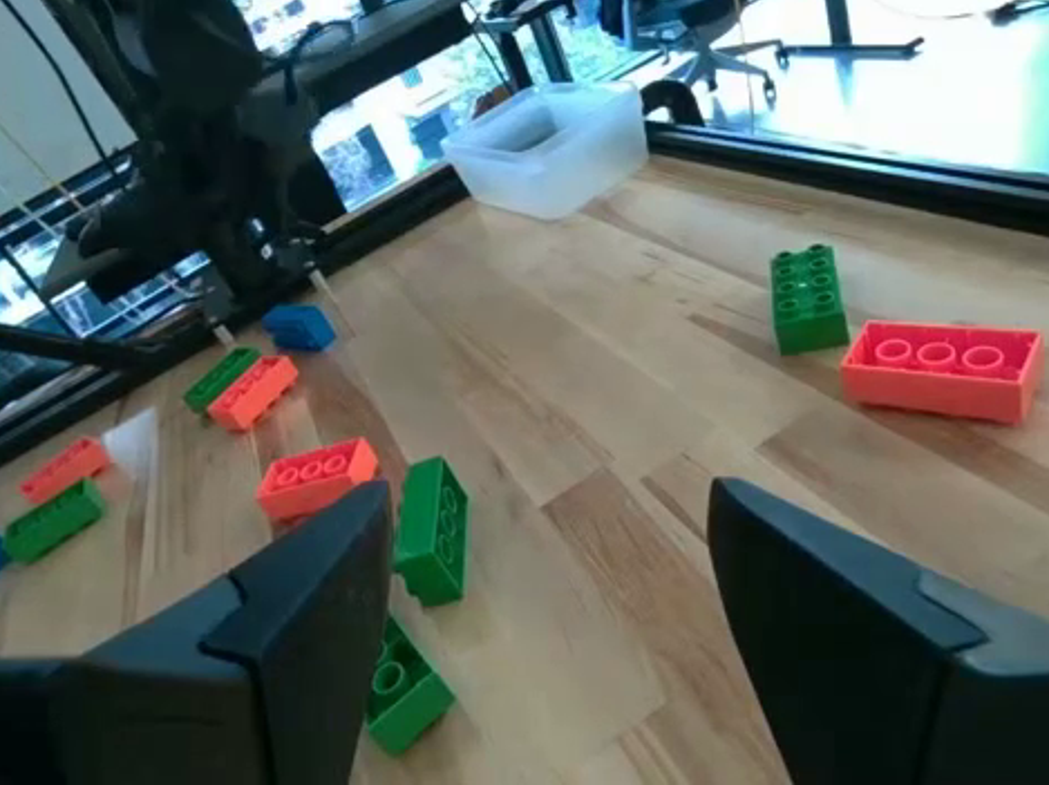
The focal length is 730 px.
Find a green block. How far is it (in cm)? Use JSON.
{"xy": [813, 327], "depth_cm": 34.7}
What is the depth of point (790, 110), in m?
2.905
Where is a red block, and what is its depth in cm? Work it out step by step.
Location: (309, 479)
Edge pixels: (260, 503), (370, 448)
Size in pixels = √((370 − 260)² + (503 − 448)²) = 123 px
True size ≈ 7.0 cm
Depth = focal length × true size ÷ size in pixels = 730 × 7.0 ÷ 123 = 41.5 cm
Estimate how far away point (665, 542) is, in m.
0.299
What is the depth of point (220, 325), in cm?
70.9
